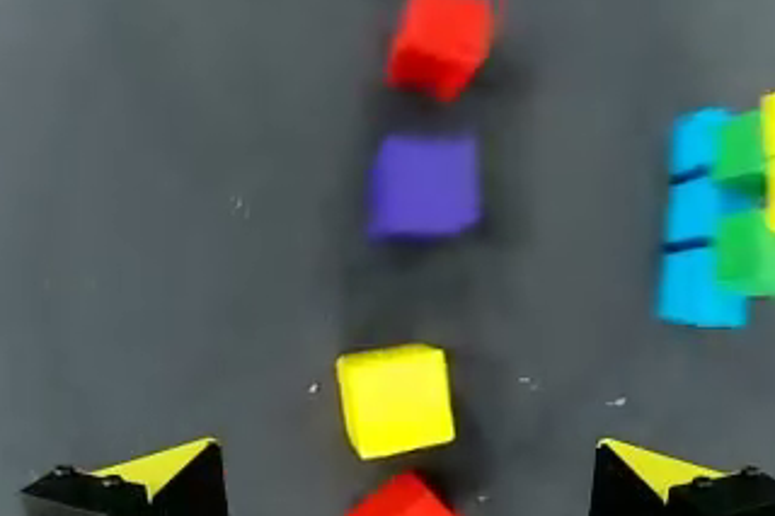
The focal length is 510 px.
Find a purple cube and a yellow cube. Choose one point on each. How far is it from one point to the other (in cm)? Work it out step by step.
Purple cube: at (425, 190), depth ≈ 15.8 cm
Yellow cube: at (398, 413), depth ≈ 14.8 cm
Gap across the image ≈ 6.8 cm
Depth gap = 15.8 − 14.8 = 1.0 cm
Straight-line distance = √(gap across the image² + depth gap²) = √(6.8² + 1.0²) = 6.9 cm
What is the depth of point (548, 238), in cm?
20.1
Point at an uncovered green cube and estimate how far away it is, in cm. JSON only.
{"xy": [759, 260], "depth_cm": 17.2}
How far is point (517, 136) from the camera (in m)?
0.202
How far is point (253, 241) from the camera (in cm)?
17.1
